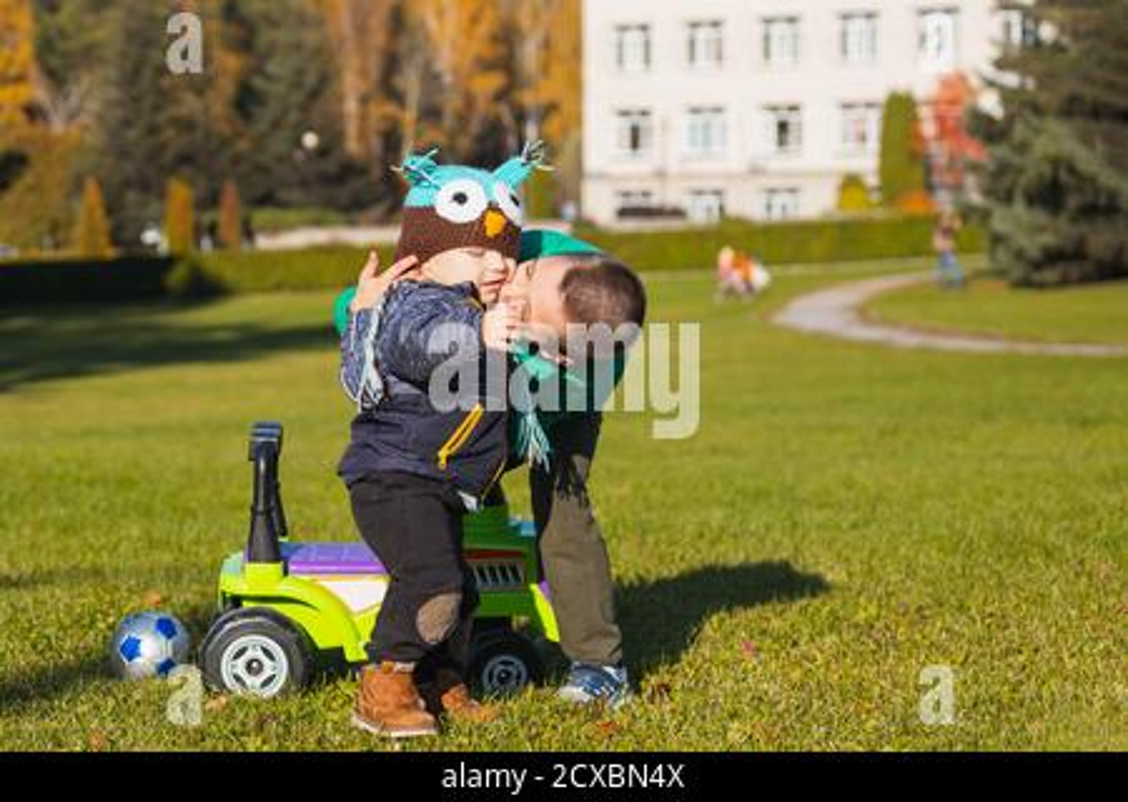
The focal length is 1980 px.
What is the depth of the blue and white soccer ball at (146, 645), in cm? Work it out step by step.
Opposite edges: (111, 645), (190, 645)
True span ≈ 26.1 cm
Apparent span = 190 - 111 = 79 px
Depth = focal length · true span / apparent span = 1980 · 26.1 / 79 = 654.2 cm
